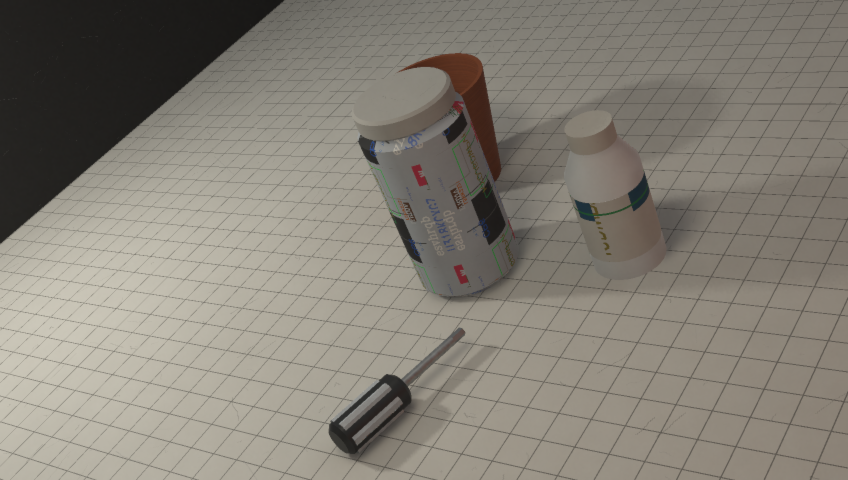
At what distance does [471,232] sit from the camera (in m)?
0.768

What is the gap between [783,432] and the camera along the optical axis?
0.609m

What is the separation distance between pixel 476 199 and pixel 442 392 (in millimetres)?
128

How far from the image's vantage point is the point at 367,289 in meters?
0.850

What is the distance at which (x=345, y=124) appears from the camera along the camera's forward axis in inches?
42.55

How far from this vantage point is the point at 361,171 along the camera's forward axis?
3.271 feet

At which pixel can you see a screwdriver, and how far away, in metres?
[381, 404], 0.708 metres

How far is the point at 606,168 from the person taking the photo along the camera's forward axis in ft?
2.342

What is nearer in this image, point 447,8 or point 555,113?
point 555,113

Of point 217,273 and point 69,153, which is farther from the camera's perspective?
point 69,153

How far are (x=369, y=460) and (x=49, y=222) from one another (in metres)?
0.564

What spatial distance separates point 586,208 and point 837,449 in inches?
8.57

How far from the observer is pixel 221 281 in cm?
93.1

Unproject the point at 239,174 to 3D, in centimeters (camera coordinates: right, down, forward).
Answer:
(-16.9, -6.0, 107.4)

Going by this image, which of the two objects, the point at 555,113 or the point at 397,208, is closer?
the point at 397,208

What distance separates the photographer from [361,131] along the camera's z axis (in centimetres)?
74.3

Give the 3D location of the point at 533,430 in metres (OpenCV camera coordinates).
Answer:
(0.063, 0.110, 0.674)

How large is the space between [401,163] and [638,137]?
23.5 cm
